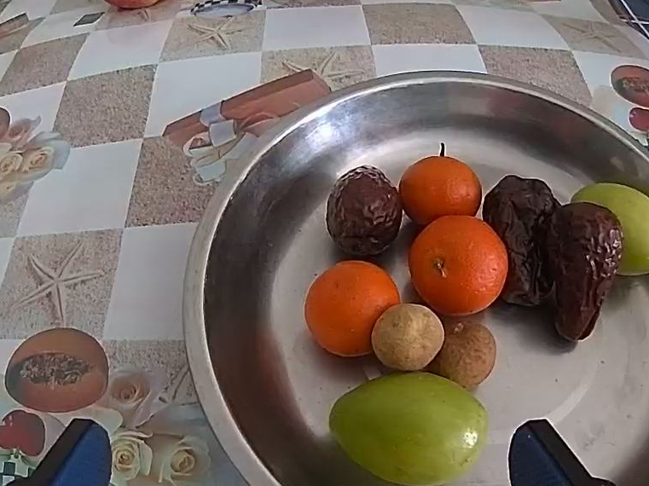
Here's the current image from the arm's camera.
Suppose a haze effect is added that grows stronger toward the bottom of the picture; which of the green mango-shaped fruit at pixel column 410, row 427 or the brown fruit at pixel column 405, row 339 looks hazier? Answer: The green mango-shaped fruit
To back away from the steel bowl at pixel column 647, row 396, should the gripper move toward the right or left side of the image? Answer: Left
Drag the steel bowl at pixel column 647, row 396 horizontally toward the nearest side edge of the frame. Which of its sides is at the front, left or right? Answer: Right
